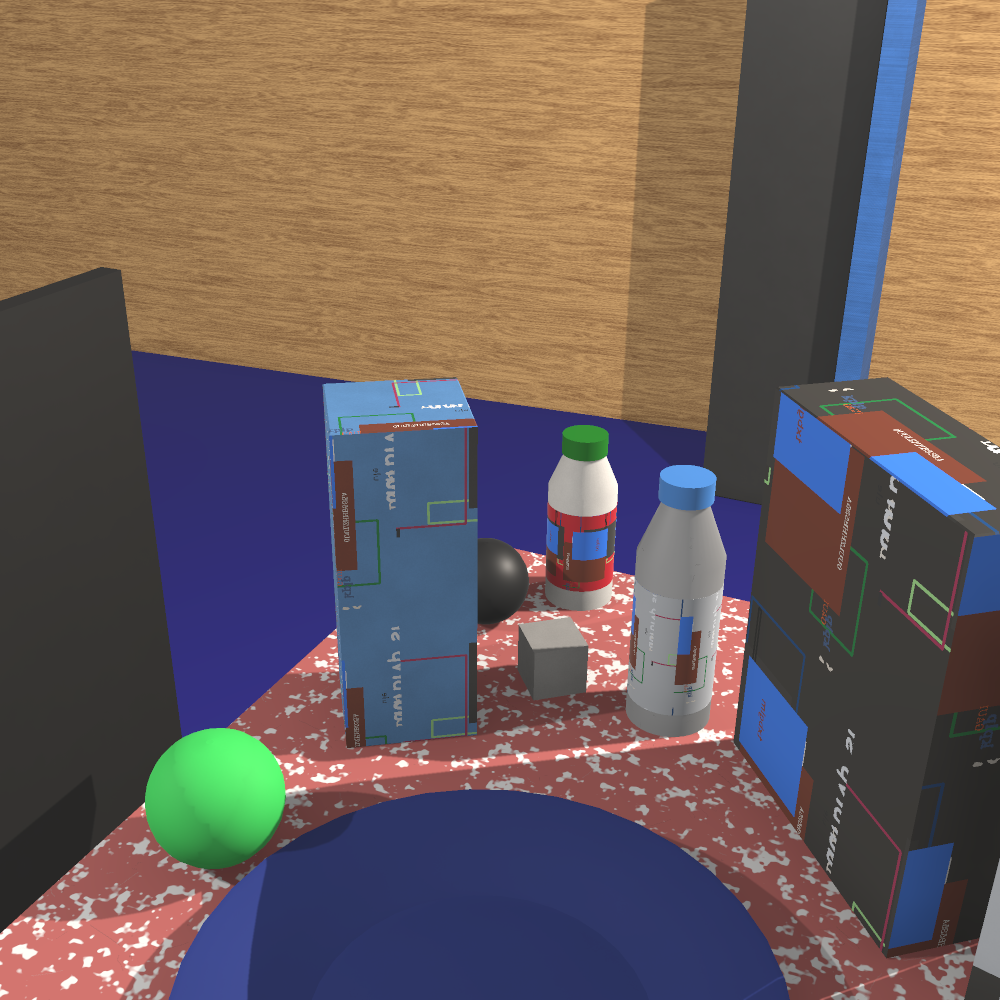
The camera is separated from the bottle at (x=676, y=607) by 0.65 m.
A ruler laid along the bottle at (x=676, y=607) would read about 0.16 m.
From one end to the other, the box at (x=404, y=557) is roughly 0.20 m.
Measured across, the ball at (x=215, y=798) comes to 0.06 m.
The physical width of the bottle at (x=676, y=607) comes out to 0.05 m.
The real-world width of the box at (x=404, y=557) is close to 0.07 m.
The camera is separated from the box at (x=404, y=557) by 0.62 m.
